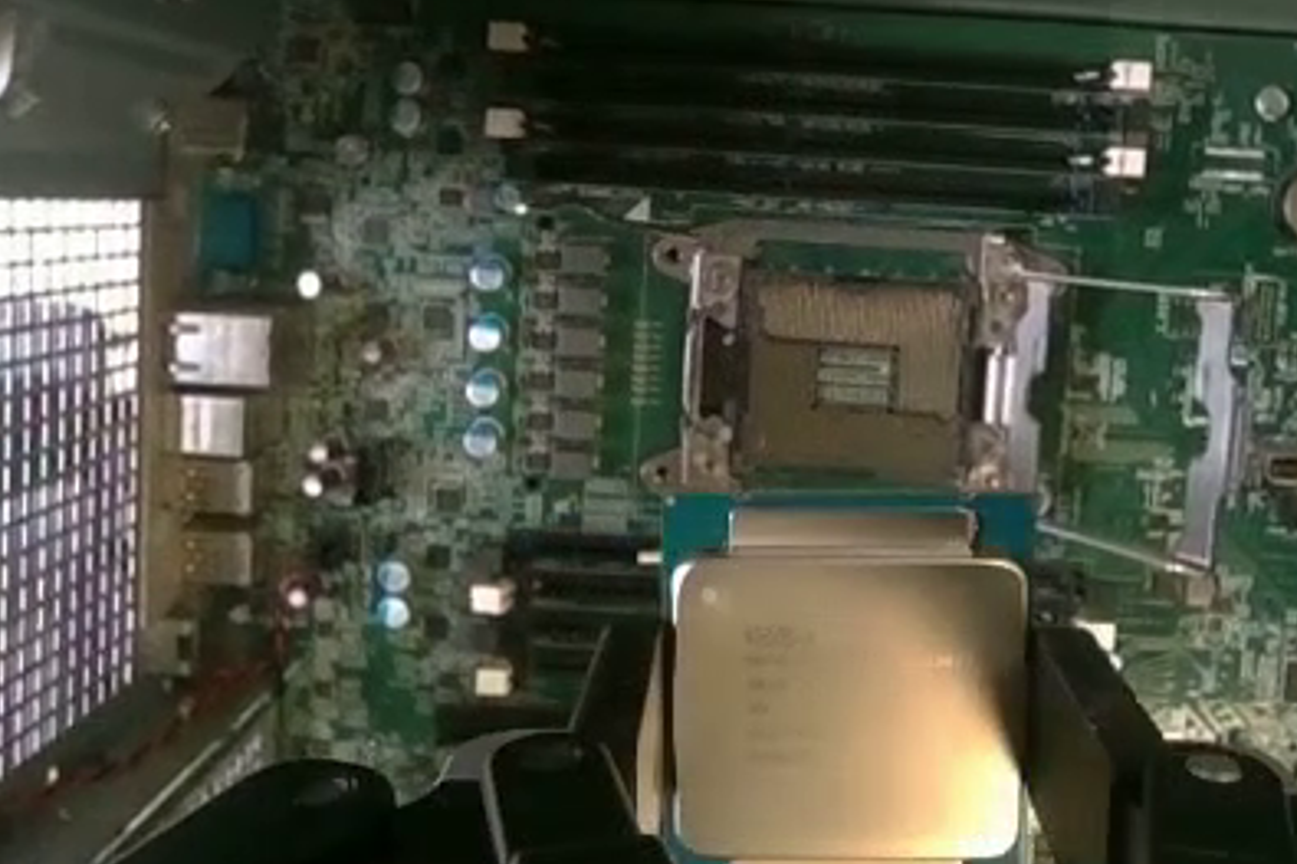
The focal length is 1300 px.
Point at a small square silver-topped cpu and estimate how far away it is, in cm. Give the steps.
Position in the image: (848, 724)
Edge pixels: (850, 563), (850, 859)
Size in pixels = 859 - 563 = 296 px
Actual size ≈ 3.3 cm
Distance = focal length × actual size / size in pixels = 1300 × 3.3 / 296 = 14.5 cm
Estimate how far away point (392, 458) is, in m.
0.333
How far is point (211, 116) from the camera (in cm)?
31.2
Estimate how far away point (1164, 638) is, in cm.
33.3
